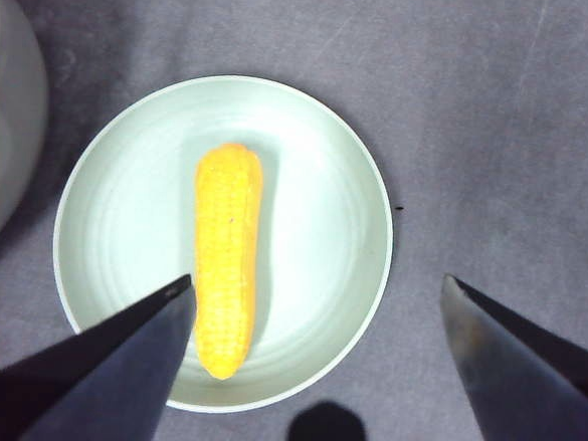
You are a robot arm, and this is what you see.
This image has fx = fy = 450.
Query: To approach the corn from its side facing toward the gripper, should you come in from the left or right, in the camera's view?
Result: Right.
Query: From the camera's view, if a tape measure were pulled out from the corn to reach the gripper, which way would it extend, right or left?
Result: Right.
